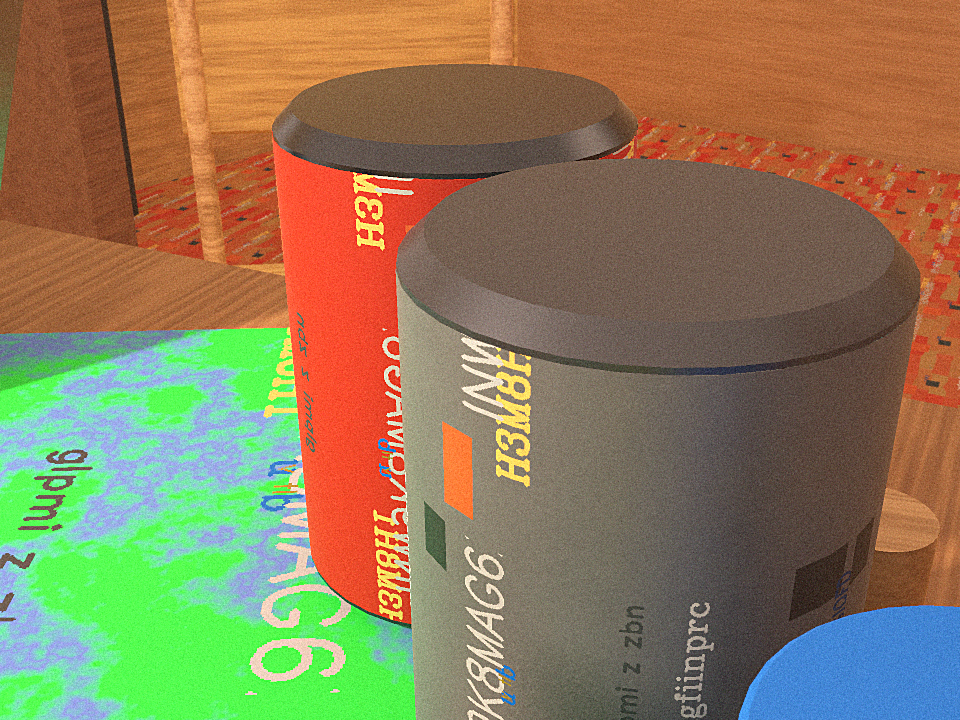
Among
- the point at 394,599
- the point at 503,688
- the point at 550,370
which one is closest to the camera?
the point at 550,370

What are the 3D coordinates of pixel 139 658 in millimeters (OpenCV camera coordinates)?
(-73, 64, 245)

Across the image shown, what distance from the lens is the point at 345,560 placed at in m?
0.249

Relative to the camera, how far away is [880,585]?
23.3 centimetres

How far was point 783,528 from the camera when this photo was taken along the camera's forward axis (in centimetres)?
14.6

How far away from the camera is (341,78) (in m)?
0.248

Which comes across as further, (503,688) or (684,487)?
(503,688)

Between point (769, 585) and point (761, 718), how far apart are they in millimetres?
43

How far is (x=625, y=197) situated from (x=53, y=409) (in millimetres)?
230

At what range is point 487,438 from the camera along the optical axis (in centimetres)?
14.7

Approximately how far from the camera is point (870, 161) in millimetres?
3465

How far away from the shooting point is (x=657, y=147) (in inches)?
142.45

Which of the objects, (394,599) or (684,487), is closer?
(684,487)

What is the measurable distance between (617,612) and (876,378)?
0.147 ft

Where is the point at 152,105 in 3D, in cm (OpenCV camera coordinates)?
(-93.0, -72.2, 323.6)

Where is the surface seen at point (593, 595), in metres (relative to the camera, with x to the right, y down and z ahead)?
(0.015, 0.031, 0.149)

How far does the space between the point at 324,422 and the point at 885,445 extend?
0.391 feet

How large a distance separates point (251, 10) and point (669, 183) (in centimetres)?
128.5

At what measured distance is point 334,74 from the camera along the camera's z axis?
1410 mm

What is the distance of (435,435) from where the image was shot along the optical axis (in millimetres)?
156

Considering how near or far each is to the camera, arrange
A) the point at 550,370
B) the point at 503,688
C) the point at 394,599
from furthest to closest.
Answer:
the point at 394,599, the point at 503,688, the point at 550,370

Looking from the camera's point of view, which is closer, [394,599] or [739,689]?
[739,689]

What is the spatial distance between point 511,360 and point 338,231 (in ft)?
0.268
